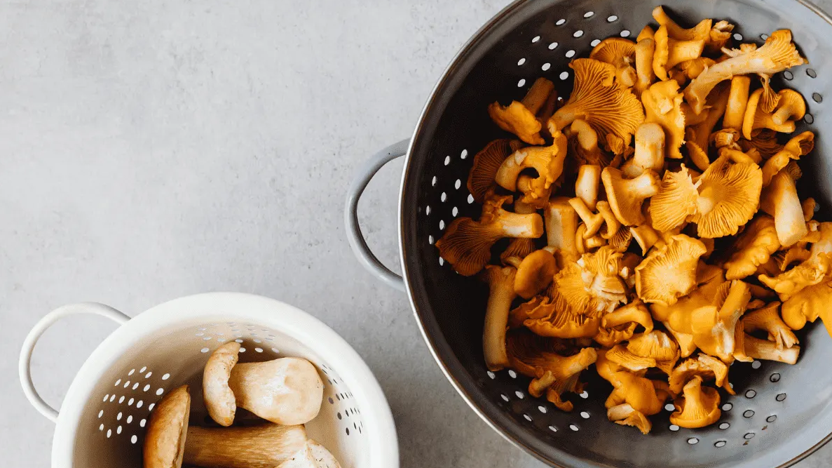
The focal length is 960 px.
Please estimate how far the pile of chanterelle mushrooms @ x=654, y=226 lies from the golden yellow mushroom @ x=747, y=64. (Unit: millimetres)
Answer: Approximately 95 mm
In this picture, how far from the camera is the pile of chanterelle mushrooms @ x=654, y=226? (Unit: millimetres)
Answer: Approximately 519 mm
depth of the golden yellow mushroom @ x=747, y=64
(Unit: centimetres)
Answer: Approximately 49.6 cm
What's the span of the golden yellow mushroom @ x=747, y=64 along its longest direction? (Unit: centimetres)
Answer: Approximately 6.1 cm
